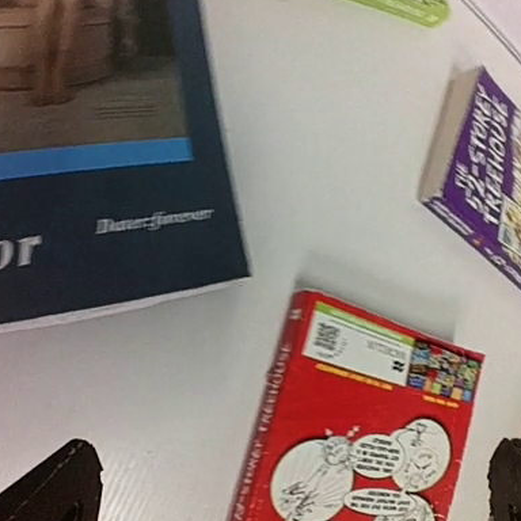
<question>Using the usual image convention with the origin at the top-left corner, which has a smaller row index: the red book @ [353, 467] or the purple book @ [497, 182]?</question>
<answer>The purple book</answer>
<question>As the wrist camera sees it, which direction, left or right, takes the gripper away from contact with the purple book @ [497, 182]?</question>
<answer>Left</answer>
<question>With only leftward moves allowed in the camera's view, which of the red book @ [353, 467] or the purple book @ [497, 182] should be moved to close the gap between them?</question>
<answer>The purple book</answer>
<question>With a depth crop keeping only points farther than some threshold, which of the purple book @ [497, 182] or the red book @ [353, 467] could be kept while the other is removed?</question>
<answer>The purple book</answer>
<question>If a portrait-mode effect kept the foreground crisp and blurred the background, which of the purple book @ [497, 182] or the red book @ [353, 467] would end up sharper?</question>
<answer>The red book</answer>
